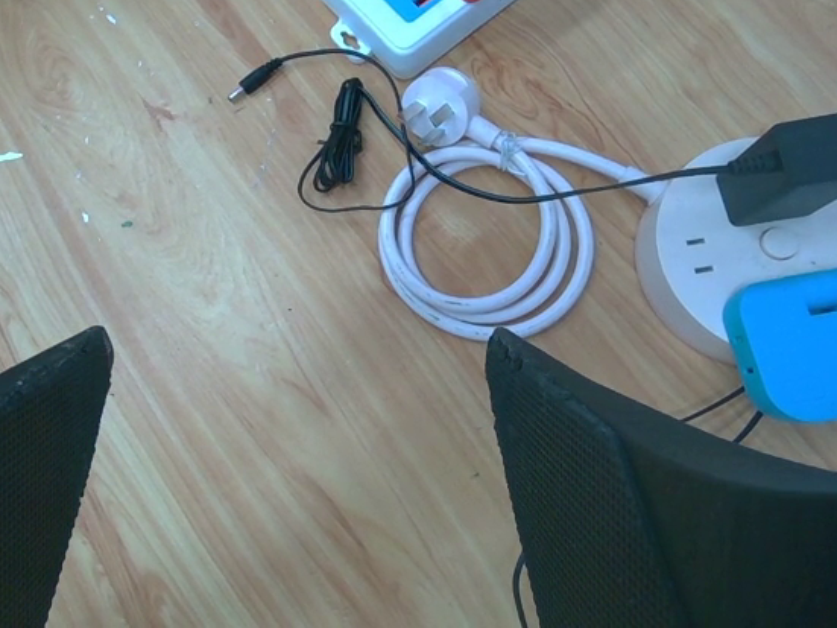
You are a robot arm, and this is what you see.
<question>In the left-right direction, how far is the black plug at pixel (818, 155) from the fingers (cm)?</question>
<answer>Right by 18.8 cm.</answer>
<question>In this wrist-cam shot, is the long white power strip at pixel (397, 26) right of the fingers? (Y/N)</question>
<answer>Y.</answer>
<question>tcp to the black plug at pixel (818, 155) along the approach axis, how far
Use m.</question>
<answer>Approx. 0.102 m.</answer>
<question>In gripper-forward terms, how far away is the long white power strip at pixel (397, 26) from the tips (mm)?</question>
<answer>Approx. 221 mm.</answer>
